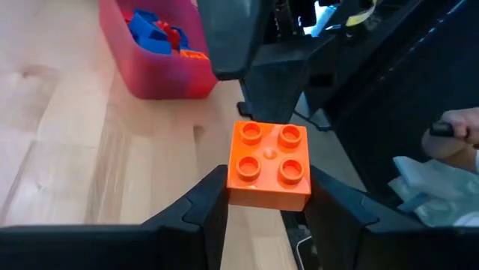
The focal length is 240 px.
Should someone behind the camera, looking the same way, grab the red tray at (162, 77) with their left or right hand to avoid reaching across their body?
Left.
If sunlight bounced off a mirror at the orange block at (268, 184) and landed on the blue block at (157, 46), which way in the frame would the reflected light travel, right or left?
Left.
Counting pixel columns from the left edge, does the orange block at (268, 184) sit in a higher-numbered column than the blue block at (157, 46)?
Yes.
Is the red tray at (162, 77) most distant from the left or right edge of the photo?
Right.
